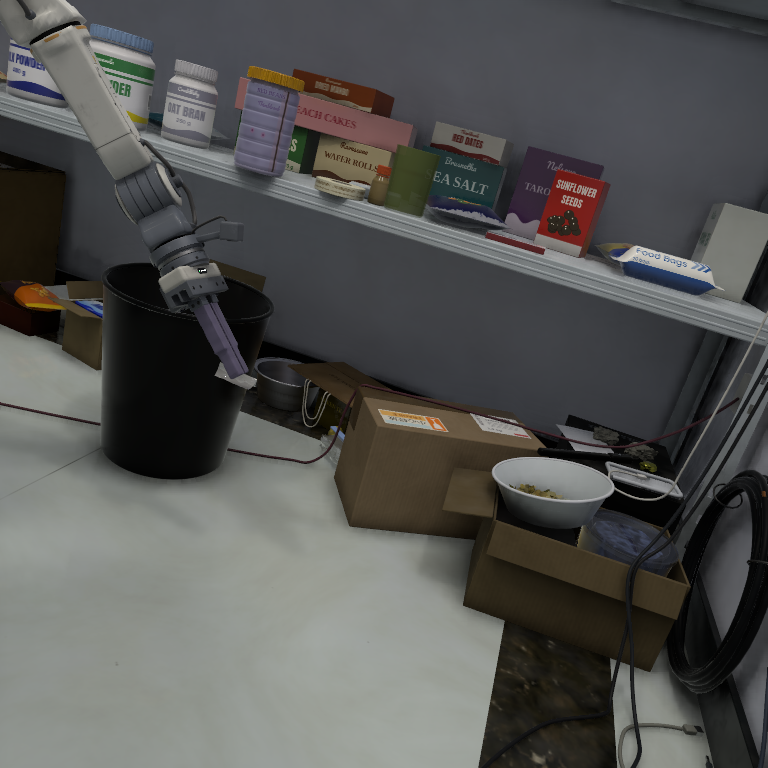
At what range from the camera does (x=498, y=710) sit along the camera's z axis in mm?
849

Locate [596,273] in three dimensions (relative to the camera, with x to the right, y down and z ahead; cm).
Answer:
(33.4, -17.4, 109.2)

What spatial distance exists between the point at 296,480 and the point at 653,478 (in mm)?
625

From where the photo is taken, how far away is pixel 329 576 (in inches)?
39.95

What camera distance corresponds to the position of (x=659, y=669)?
1013 mm

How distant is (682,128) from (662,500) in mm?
758

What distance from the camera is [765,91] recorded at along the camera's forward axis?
4.373 ft

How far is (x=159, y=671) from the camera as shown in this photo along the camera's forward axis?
0.768m

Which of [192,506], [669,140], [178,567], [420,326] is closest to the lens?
[178,567]

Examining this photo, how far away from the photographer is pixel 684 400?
58.57 inches

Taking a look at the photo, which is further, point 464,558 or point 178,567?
point 464,558

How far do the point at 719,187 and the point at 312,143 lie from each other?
833mm

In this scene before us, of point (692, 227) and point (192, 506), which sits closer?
point (192, 506)

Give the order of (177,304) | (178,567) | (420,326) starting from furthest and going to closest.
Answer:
(420,326)
(178,567)
(177,304)

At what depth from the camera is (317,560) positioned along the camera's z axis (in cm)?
104.5

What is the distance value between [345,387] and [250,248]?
466mm

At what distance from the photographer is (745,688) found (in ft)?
2.850

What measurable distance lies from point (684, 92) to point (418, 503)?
96.4 centimetres

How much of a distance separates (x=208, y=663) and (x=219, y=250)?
1145mm

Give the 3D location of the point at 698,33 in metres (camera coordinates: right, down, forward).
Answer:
(0.607, -0.676, 1.339)

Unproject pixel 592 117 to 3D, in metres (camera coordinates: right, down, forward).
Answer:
(0.428, -0.547, 1.423)

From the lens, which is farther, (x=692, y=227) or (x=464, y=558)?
(x=692, y=227)

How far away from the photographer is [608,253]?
1288mm
